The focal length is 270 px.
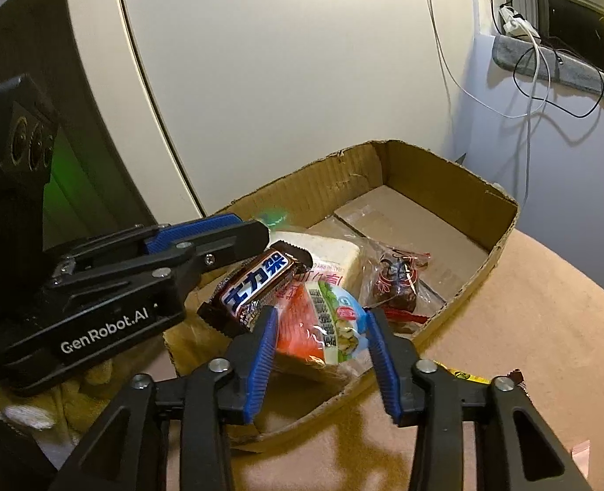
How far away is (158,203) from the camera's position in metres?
0.199

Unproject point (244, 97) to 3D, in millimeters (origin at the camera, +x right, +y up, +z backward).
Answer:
(-52, 129, -209)

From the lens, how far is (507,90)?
1.269 feet

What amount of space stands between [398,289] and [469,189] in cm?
11.9

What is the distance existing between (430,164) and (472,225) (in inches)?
2.80

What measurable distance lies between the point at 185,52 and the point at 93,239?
0.491 ft

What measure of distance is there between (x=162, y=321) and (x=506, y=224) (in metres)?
0.236

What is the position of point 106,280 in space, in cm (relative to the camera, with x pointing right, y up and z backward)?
(-7.4, -1.3, -8.2)

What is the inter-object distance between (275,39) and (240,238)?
0.191m

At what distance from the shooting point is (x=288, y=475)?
0.123 metres

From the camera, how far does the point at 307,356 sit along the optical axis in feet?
0.350

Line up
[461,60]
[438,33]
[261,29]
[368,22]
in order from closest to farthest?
1. [261,29]
2. [368,22]
3. [438,33]
4. [461,60]

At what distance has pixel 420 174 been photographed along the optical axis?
0.249 meters

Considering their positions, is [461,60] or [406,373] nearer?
[406,373]

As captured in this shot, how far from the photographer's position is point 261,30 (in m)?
0.179

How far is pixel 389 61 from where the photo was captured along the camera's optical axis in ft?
0.922

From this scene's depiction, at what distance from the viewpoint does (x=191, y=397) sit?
0.204ft

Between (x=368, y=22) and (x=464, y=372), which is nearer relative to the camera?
(x=464, y=372)

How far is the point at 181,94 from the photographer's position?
0.173 m

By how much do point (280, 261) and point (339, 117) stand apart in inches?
7.98

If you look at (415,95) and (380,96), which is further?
(415,95)

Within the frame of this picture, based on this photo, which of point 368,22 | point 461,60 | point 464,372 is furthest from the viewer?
point 461,60

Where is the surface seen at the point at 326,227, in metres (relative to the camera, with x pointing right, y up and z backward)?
(0.025, 0.018, -0.268)
